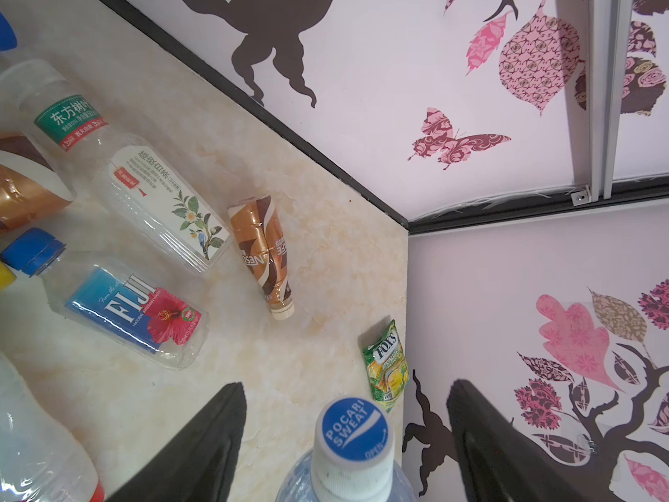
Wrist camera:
The camera is separated from the spot at (567,154) by 50.8cm.
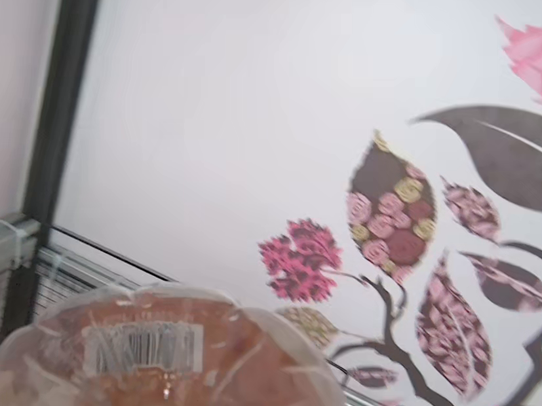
The camera is separated from the spot at (411,369) by 49.3cm.
